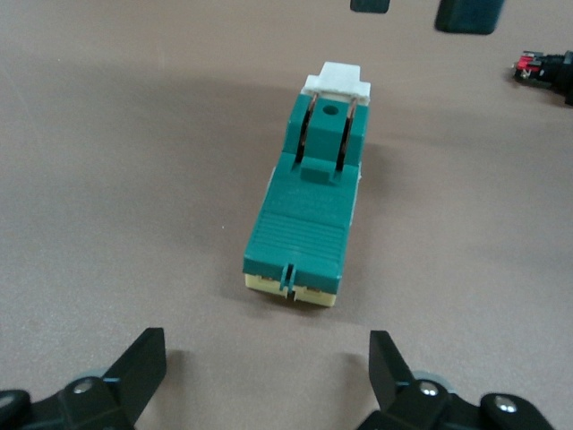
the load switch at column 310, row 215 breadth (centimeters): 4.4
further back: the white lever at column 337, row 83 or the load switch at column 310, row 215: white lever
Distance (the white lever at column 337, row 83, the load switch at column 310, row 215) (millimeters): 86
